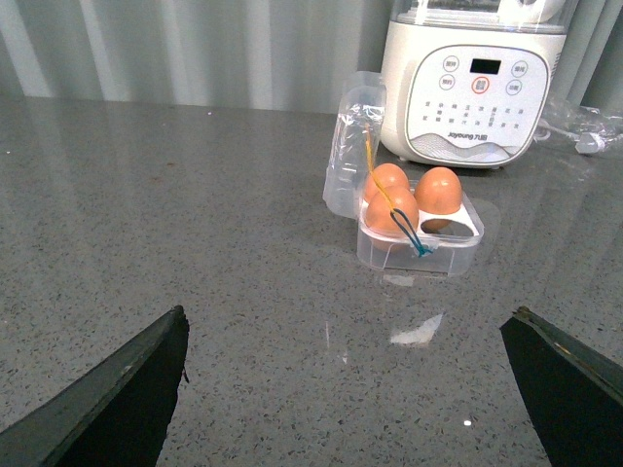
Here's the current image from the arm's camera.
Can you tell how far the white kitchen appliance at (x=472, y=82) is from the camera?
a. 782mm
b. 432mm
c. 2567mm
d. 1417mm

b. 432mm

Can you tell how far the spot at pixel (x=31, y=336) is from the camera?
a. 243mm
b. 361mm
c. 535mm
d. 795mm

a. 243mm

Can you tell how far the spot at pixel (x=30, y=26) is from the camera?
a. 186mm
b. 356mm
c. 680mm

c. 680mm

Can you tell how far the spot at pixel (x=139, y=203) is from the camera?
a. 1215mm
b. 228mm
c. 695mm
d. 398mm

d. 398mm

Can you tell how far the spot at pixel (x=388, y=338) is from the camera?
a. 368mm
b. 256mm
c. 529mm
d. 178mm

b. 256mm

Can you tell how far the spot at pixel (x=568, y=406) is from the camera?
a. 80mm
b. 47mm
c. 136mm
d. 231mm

a. 80mm

